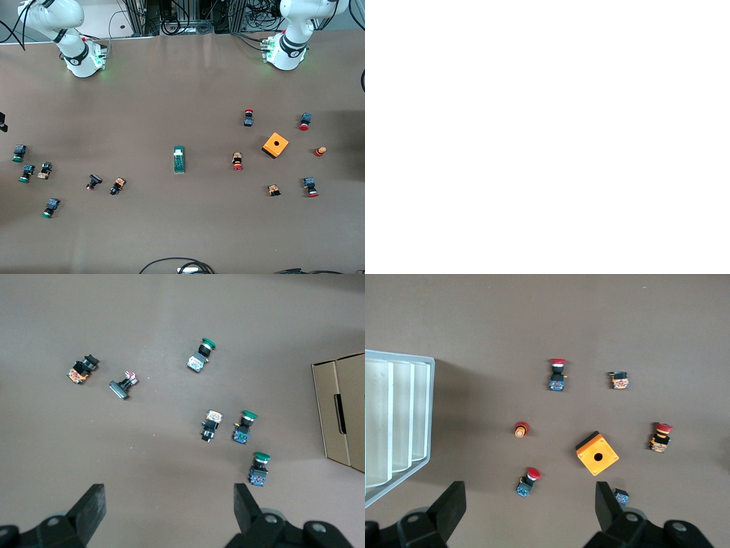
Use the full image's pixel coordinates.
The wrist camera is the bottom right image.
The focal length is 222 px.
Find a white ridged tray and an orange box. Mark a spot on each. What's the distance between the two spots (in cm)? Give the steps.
White ridged tray: at (396, 422), depth ~ 47.4 cm
Orange box: at (597, 452), depth ~ 54.3 cm
Difference in the image plane ~ 45.5 cm
Depth difference = 54.3 - 47.4 = 6.9 cm
Total distance = sqrt(difference in the image plane**2 + depth difference**2) = sqrt(45.5**2 + 6.9**2) = 46.0 cm
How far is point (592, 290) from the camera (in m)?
0.530
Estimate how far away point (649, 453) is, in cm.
60.7
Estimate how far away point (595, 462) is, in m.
0.548
